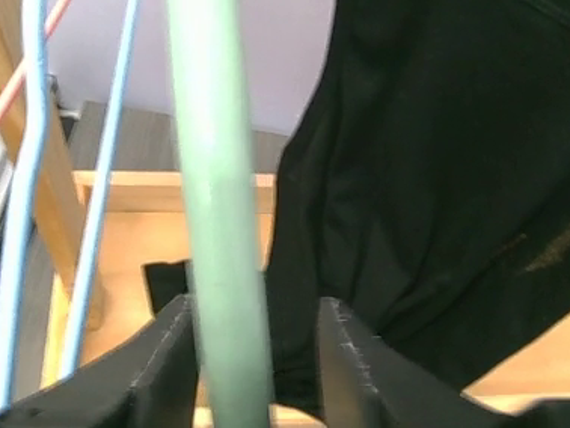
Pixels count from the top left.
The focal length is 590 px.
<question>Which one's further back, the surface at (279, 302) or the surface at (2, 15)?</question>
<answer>The surface at (279, 302) is further away.</answer>
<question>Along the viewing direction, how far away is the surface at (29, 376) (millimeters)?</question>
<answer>486mm, roughly.</answer>
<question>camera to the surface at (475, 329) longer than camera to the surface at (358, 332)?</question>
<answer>yes</answer>
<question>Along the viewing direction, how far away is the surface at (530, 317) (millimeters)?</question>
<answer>About 325mm.</answer>
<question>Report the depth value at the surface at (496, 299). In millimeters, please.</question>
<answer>That's 339mm.</answer>
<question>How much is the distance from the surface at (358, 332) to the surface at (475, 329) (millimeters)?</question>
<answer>I'd say 263mm.</answer>
